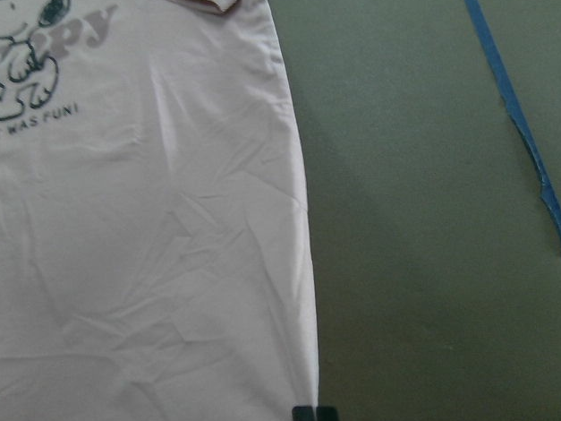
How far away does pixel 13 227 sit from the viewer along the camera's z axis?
12.63 inches

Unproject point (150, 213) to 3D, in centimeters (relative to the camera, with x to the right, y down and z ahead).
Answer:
(-9.3, 0.2, 29.7)

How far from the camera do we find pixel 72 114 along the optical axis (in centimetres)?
34.3

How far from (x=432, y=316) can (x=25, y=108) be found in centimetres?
36.1

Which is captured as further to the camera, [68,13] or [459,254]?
[68,13]

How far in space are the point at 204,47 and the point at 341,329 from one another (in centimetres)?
24.2

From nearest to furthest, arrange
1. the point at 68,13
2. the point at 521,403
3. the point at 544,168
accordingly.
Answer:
1. the point at 521,403
2. the point at 544,168
3. the point at 68,13

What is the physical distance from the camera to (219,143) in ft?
0.974

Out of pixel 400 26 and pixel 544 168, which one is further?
pixel 400 26

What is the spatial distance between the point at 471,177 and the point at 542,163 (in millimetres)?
49

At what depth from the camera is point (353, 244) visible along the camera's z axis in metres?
0.289

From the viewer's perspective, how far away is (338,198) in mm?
302

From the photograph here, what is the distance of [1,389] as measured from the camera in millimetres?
284

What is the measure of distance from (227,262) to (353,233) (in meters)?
0.092

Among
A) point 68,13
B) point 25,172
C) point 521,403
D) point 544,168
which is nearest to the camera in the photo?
point 521,403

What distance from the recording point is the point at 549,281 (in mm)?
261

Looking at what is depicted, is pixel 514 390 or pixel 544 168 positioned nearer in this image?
pixel 514 390

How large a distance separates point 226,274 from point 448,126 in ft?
0.636

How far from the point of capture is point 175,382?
0.244 meters

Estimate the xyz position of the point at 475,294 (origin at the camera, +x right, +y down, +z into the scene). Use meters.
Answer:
(0.125, 0.054, 0.266)

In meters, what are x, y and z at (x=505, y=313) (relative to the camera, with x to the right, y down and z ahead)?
(0.141, 0.065, 0.260)

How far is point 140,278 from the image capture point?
28.3 centimetres

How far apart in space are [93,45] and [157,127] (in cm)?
11.0
